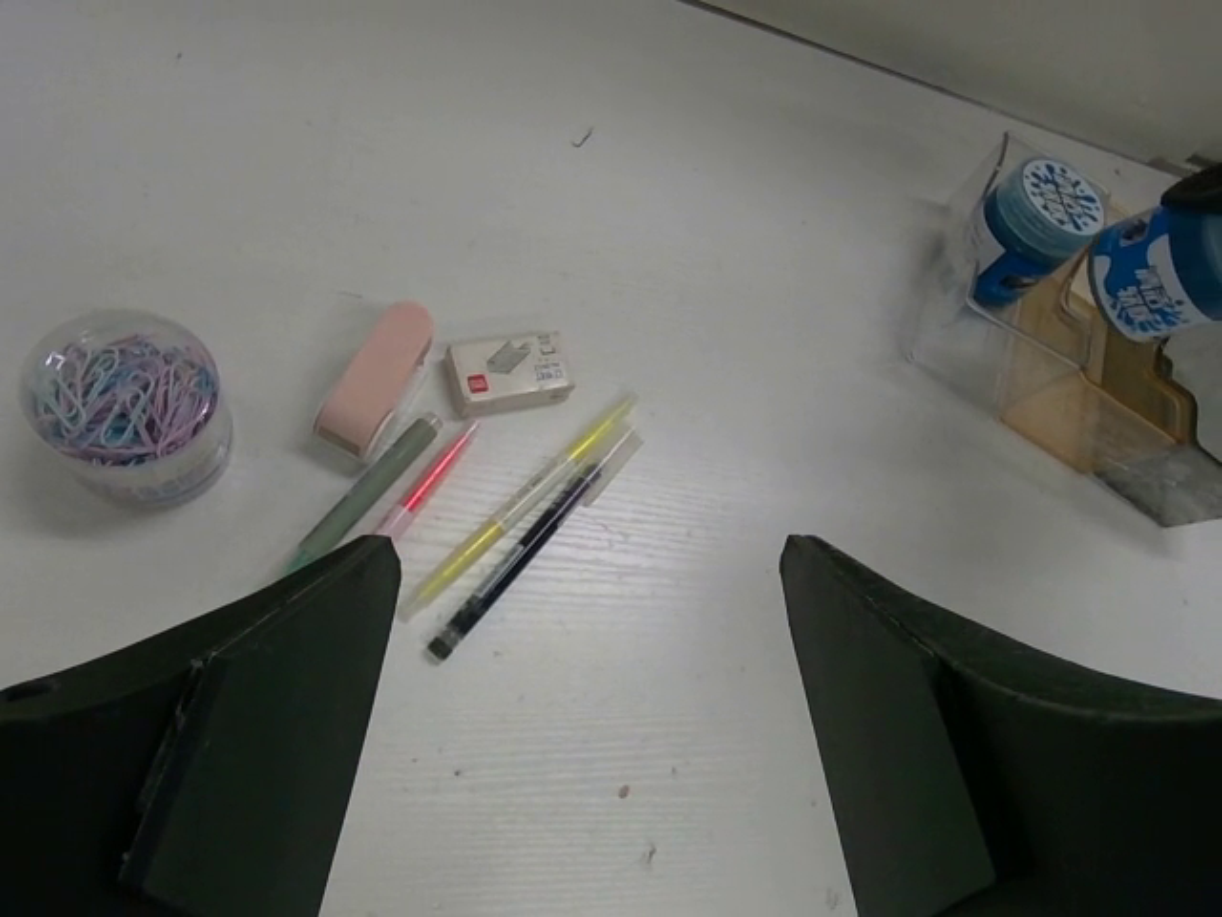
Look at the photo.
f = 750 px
<question>Could you estimate how far the yellow pen is from the camera? (Unit: meters)</question>
<answer>0.348 meters</answer>
<question>Measure the width of the small white box from the image. (Unit: meters)</question>
<answer>0.033 meters</answer>
<question>Let me know the length of the small white box. (Unit: meters)</question>
<answer>0.054 meters</answer>
<question>Find the depth of the small white box. (Unit: meters)</question>
<answer>0.343 meters</answer>
